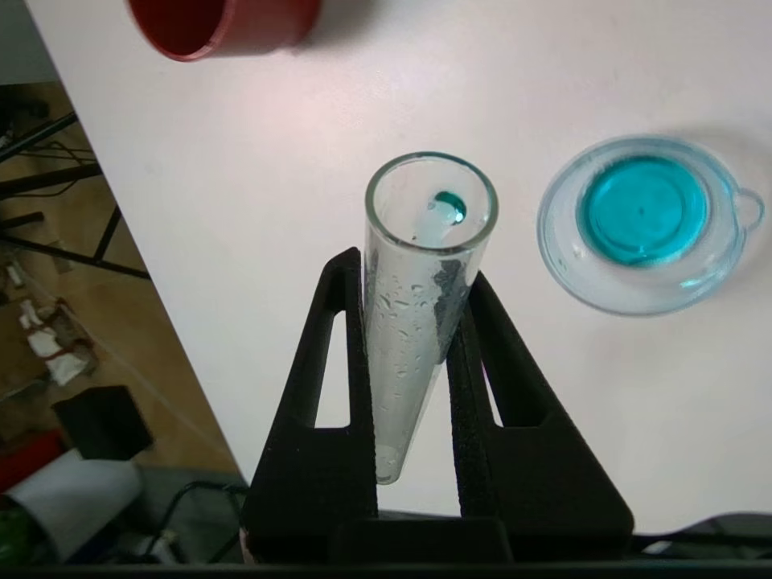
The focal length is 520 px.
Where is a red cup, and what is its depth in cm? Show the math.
Location: (197, 29)
Edges: (141, 30), (309, 30)
Apparent span = 309 - 141 = 168 px
Real span ≈ 9.8 cm
Distance = focal length · real span / apparent span = 520 · 9.8 / 168 = 30.3 cm
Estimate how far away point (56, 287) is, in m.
2.202
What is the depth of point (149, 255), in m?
0.505
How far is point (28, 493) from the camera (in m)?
2.086
